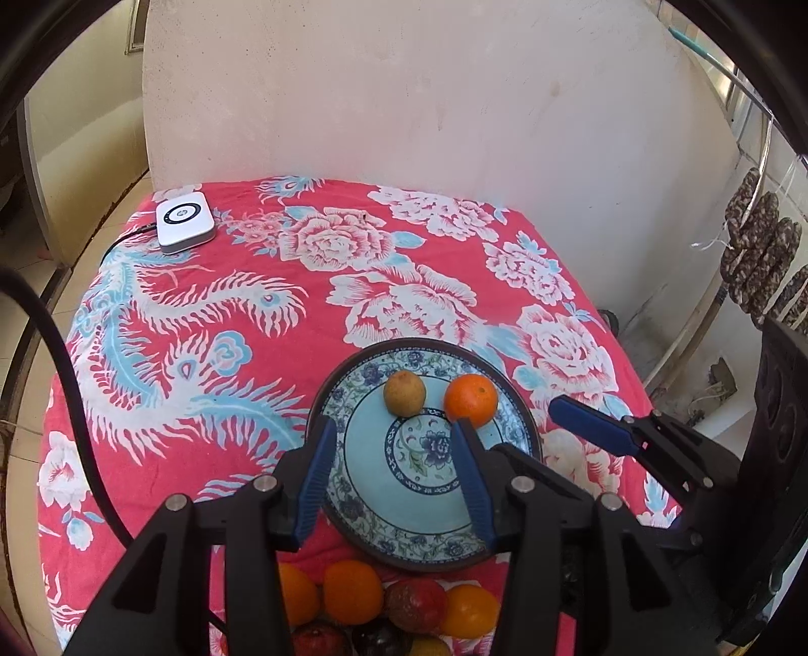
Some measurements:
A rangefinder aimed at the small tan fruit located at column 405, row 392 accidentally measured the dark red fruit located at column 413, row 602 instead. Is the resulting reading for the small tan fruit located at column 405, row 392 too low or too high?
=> too low
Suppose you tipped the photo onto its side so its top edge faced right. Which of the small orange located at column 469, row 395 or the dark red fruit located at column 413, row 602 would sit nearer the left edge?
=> the dark red fruit
